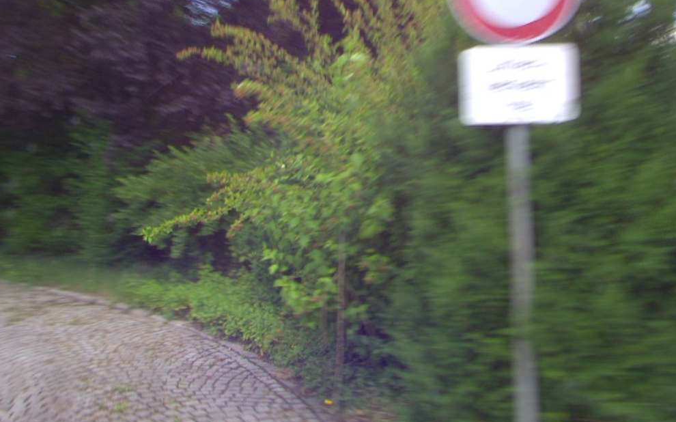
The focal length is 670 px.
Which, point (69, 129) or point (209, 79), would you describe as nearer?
point (209, 79)

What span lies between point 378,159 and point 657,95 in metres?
2.08

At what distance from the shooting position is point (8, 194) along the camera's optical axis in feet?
47.9

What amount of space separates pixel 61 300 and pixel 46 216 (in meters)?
3.61

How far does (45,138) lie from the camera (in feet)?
40.3

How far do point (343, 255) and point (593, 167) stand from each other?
2.04 m

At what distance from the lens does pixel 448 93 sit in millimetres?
3578

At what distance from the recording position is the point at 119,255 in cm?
1120

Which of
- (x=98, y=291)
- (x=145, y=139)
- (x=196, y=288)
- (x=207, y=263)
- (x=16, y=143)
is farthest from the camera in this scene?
(x=16, y=143)

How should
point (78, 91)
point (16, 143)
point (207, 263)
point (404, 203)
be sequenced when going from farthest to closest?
point (16, 143) → point (78, 91) → point (207, 263) → point (404, 203)

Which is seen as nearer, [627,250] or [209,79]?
[627,250]

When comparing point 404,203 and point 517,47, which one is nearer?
point 517,47

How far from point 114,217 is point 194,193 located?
7.70 feet

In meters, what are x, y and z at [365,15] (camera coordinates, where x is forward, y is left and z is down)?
(6.00, -0.25, -1.70)

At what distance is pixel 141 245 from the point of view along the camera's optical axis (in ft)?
36.4

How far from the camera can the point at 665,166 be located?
3166mm

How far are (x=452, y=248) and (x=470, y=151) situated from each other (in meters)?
0.50

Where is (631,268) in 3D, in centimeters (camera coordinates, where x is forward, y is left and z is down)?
(317, -136, 25)

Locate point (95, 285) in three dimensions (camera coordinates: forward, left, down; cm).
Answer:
(1021, 372, 110)

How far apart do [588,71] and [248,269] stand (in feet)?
20.0

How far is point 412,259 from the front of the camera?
16.1 feet

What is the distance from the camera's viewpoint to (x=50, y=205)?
12.5 meters

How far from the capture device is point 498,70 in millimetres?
3159
